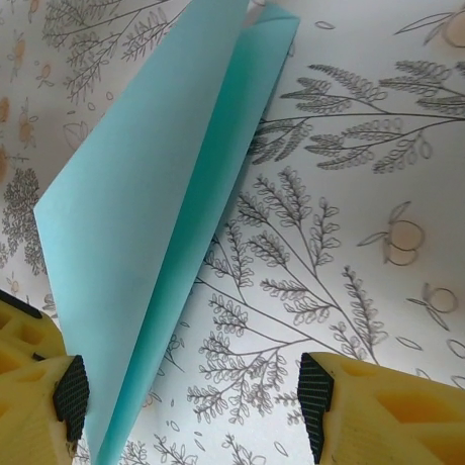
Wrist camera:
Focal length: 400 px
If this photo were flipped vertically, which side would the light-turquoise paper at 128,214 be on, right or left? Left
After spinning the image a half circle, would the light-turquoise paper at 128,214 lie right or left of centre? Right
